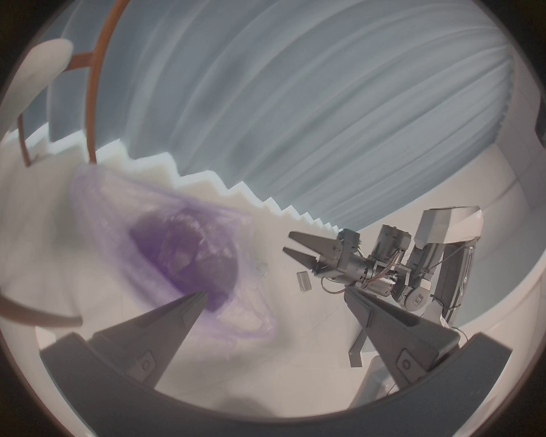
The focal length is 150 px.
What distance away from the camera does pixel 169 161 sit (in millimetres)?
518

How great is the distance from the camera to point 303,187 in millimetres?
823

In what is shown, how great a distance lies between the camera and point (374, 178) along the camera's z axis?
847 millimetres

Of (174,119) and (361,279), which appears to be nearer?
(361,279)

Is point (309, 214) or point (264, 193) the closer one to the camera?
point (264, 193)

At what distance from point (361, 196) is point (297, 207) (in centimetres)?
50.2

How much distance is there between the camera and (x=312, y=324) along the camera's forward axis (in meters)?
0.685

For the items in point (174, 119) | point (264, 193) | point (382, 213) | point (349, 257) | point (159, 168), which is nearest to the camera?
point (349, 257)

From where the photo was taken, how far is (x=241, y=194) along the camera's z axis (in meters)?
0.780

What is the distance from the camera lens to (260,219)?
79.9 centimetres

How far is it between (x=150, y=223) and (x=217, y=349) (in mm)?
424

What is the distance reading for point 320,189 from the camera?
88.1cm

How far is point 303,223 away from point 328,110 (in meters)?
0.803

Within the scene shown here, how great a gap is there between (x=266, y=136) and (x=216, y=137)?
0.180 metres

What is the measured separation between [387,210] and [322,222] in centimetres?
88.6

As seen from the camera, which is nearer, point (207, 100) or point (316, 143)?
point (207, 100)

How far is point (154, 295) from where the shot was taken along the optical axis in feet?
0.548

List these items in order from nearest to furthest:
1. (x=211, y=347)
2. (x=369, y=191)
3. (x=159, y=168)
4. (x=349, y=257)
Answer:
(x=349, y=257), (x=211, y=347), (x=159, y=168), (x=369, y=191)

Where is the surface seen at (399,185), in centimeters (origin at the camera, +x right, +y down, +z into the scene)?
(104.4, -27.3, 96.9)

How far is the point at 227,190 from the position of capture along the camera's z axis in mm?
721

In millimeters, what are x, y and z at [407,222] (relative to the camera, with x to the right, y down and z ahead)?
(1708, 45, 1469)

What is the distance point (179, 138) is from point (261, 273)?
0.591 m

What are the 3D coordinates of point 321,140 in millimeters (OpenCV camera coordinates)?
(207, -327, 560)
